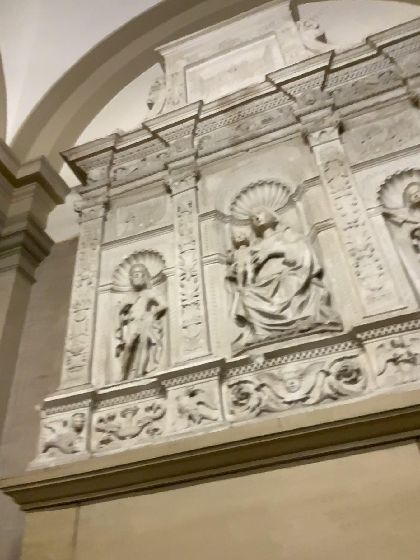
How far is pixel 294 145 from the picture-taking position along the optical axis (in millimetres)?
2730

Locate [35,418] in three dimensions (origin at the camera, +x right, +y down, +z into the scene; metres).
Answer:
(-0.85, 0.67, 2.44)

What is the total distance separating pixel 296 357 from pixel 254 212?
35.2 inches

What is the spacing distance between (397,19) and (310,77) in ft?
2.94

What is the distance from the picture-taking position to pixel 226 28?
3.54 m

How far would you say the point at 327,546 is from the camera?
1484mm

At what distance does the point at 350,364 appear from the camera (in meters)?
1.82

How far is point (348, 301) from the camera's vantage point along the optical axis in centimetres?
202

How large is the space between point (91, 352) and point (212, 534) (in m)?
1.03

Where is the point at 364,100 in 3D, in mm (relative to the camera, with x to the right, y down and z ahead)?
(833, -966, 2718)

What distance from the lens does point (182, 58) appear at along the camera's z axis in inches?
139

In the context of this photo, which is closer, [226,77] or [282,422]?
[282,422]

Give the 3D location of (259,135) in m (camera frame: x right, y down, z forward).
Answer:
(0.28, -0.82, 2.85)

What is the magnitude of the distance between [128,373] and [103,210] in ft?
3.63

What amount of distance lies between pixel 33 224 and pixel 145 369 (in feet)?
4.72

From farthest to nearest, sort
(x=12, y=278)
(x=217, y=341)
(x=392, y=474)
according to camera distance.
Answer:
(x=12, y=278) → (x=217, y=341) → (x=392, y=474)

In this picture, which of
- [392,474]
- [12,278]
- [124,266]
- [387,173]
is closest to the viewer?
[392,474]

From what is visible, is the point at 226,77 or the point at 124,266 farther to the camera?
the point at 226,77

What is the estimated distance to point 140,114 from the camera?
329 centimetres

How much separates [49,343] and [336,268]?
157 centimetres

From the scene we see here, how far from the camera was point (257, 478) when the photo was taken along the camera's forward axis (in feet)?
5.48

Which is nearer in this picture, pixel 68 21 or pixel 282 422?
pixel 282 422

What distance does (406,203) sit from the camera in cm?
226
